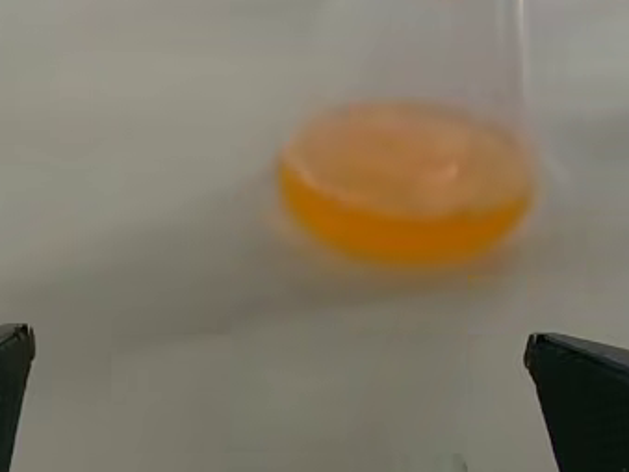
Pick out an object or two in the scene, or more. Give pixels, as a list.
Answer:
- orange liquid (405, 184)

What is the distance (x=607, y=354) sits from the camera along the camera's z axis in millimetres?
90

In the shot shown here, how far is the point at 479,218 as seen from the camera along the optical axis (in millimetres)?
225

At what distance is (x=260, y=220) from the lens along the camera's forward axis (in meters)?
0.234

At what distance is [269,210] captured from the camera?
238 mm

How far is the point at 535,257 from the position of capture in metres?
0.225

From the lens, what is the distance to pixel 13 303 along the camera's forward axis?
19.2 cm
